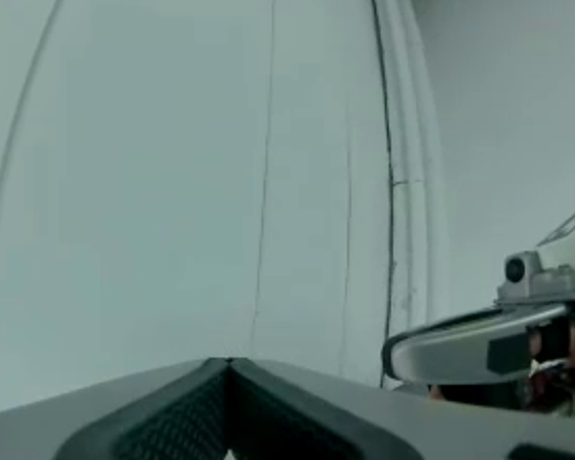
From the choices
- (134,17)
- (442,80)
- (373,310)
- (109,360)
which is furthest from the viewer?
(442,80)

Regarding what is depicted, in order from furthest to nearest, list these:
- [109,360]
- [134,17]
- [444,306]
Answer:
[444,306]
[134,17]
[109,360]

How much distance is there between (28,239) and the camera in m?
0.309

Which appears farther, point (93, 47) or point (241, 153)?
point (241, 153)

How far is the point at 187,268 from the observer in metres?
0.482

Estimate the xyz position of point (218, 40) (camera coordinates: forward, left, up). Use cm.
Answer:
(56.9, 12.9, 38.7)

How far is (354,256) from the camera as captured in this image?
2.796 ft

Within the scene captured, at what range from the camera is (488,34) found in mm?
1146

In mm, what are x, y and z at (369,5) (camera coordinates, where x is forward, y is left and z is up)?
(1210, -391, 969)

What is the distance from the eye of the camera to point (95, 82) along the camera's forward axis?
0.382m

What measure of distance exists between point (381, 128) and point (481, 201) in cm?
45.5

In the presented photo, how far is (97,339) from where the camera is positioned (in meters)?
0.368

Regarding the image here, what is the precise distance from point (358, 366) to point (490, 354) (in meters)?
0.759

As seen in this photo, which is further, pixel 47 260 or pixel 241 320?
pixel 241 320

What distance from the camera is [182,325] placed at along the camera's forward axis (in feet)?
1.538

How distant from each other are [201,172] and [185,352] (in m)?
0.300

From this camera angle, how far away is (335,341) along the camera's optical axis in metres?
0.763

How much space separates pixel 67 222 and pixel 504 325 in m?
0.447

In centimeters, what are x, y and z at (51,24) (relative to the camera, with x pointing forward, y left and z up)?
(32.3, 33.0, 30.2)

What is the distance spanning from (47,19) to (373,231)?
2.992 ft

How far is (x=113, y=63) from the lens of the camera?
404mm

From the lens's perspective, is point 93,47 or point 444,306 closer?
point 93,47

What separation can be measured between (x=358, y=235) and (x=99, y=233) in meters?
0.672
